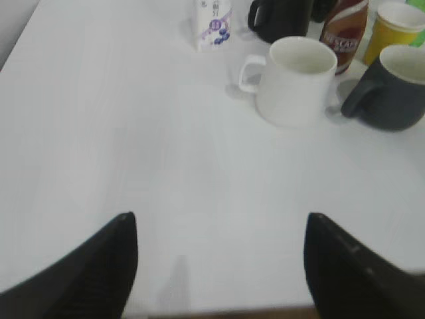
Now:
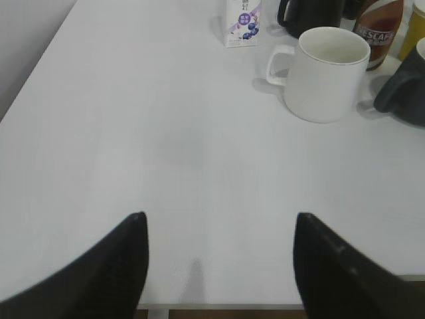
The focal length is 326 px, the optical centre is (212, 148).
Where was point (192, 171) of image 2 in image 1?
[169, 183]
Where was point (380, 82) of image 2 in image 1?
[347, 87]
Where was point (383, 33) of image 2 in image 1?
[349, 41]
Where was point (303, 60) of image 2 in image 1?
[274, 70]
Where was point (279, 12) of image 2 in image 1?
[250, 17]
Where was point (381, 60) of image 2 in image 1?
[347, 65]
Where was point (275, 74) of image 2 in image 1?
[247, 81]
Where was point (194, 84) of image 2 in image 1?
[168, 92]
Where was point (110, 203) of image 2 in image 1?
[86, 220]
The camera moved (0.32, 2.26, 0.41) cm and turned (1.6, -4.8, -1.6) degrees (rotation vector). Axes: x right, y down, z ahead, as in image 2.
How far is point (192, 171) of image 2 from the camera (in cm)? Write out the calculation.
In image 1: (169, 183)
Lens distortion: small
Corrected for the turn = (169, 183) rotated by (-1.6, 4.8, 1.6) degrees = (195, 191)
Shift in y = 191 - 171 = 20 px
Pixels from centre = 191 - 148 = 43 px
Depth = (focal length * move down - pixels from centre * move ahead) / shift = (326 * 2.26 - 43 * 0.41) / 20 = (736.76 - 17.63) / 20 = 719.13 / 20 = 36.0 cm
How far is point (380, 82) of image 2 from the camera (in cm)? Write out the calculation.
In image 1: (347, 87)
Lens distortion: small
Corrected for the turn = (347, 87) rotated by (-1.6, 4.8, 1.6) degrees = (381, 98)
Shift in y = 98 - 82 = 16 px
Pixels from centre = 98 - 148 = -50 px
Depth = (focal length * move down - pixels from centre * move ahead) / shift = (326 * 2.26 - (-50) * 0.41) / 16 = (736.76 - (-20.5)) / 16 = 757.26 / 16 = 47.3 cm
